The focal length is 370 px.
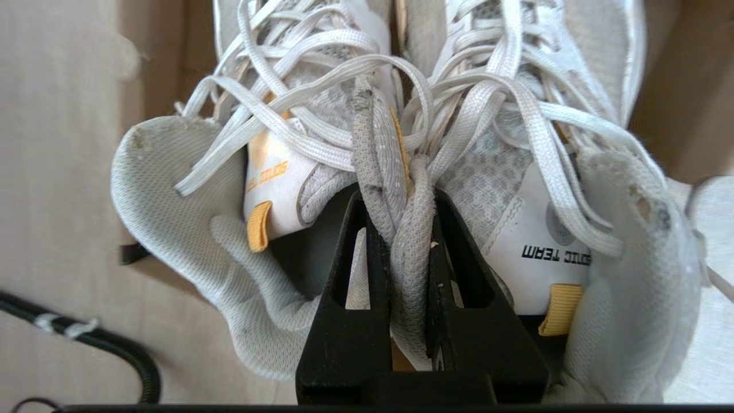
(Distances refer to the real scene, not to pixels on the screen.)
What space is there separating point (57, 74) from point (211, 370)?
1.252ft

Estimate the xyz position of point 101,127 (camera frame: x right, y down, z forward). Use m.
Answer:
(-0.299, -0.090, 0.409)

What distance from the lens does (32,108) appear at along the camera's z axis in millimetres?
440

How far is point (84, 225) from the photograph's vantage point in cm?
45.8

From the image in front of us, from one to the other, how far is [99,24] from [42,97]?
0.137 meters

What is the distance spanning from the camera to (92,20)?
1.225ft

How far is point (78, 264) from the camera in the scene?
47.5 cm

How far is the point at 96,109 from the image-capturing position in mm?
404

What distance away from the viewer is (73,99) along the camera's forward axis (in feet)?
1.354

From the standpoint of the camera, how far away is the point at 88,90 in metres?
0.401

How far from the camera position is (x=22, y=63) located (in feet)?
1.396

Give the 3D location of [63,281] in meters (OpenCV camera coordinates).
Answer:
(-0.408, 0.099, 0.489)

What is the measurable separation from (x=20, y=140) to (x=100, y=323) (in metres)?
0.254

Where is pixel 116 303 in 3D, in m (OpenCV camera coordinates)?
(-0.321, 0.121, 0.466)

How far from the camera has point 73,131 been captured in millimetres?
426

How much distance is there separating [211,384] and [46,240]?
29.5cm
